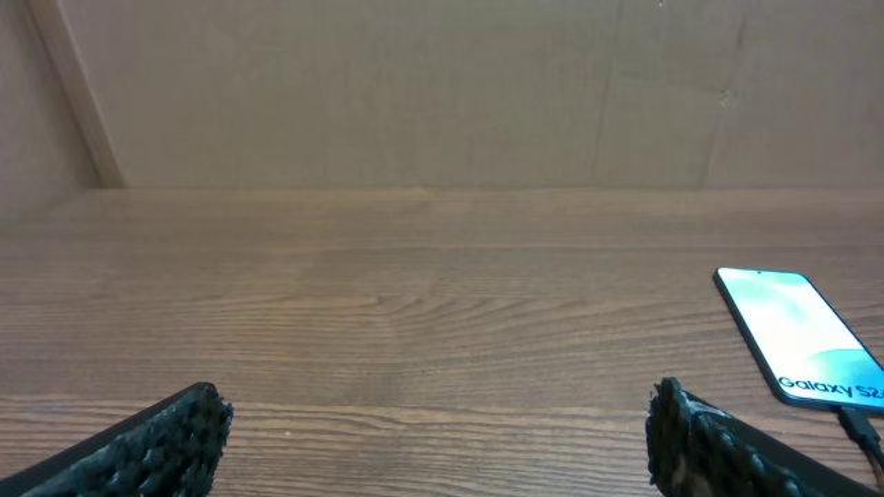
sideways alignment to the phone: 10 inches right.
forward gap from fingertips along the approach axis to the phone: 7 inches.
